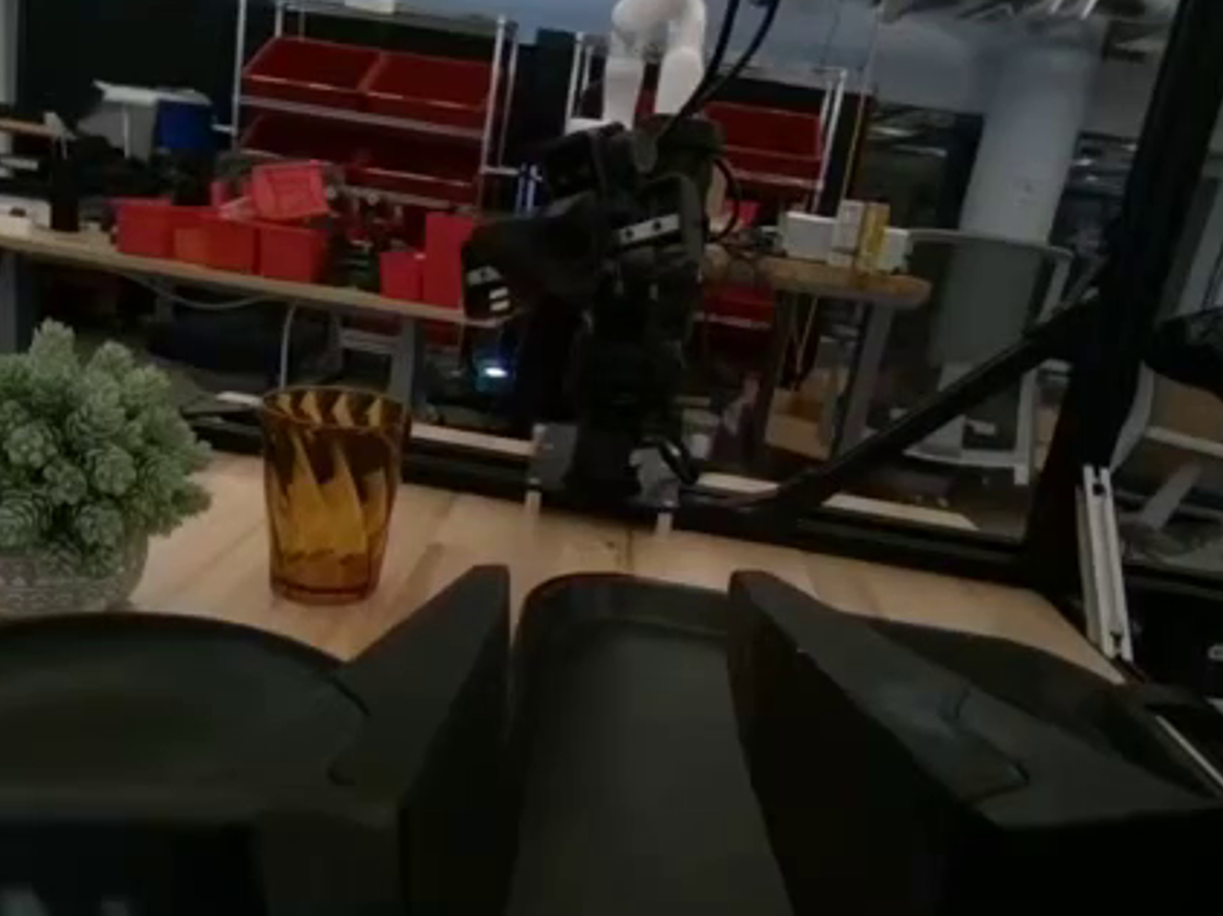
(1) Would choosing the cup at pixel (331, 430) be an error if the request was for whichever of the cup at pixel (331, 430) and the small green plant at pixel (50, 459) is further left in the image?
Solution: yes
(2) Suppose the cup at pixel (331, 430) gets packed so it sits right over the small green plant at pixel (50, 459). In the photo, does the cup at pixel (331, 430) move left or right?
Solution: left
